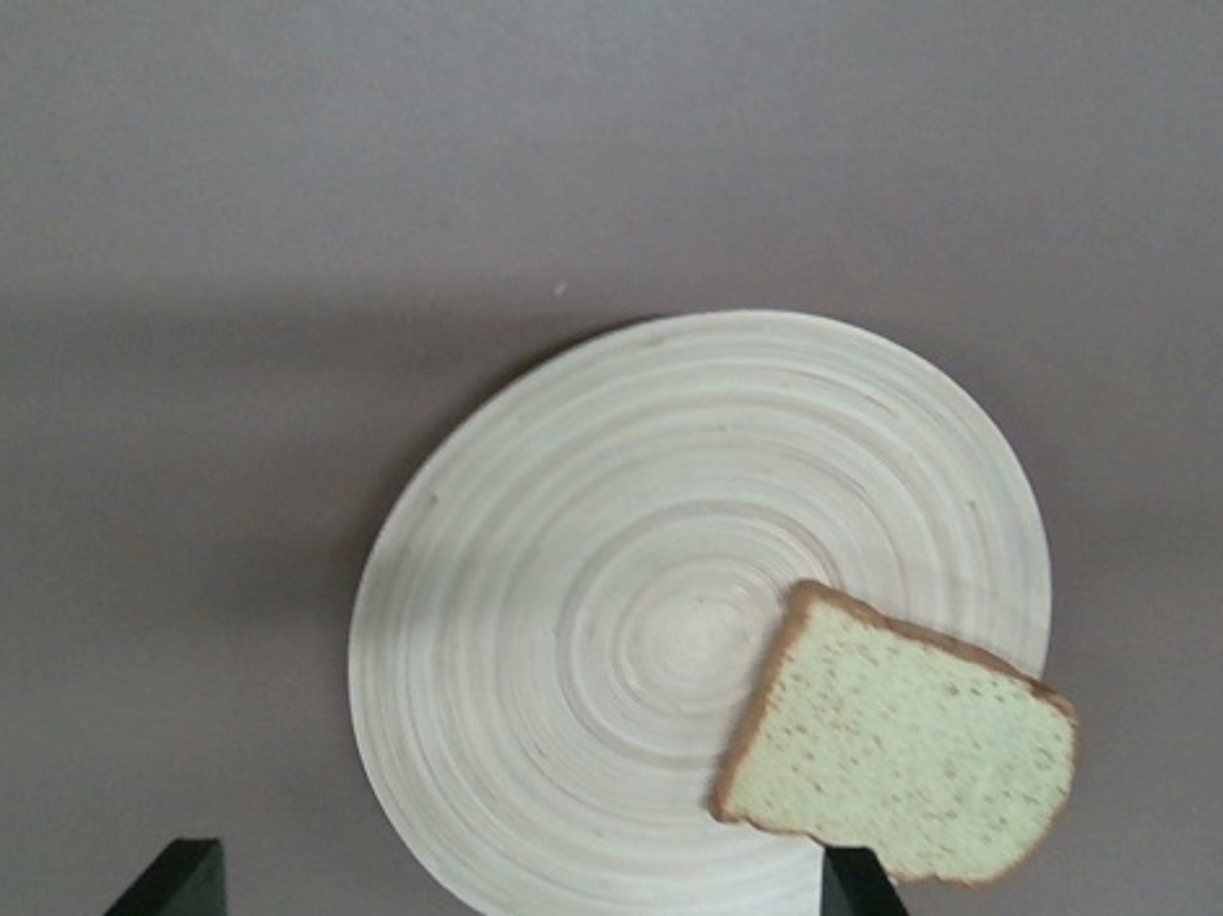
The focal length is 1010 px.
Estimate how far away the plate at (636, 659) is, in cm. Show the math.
Real size ≈ 29.8 cm
Edge pixels: (448, 892), (915, 356)
Size in pixels = sqrt((915 - 448)^2 + (892 - 356)^2) = 711 px
Distance = focal length * real size / size in pixels = 1010 * 29.8 / 711 = 42.3 cm
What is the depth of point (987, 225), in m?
0.418
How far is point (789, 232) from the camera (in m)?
0.406
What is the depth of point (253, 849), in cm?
45.3
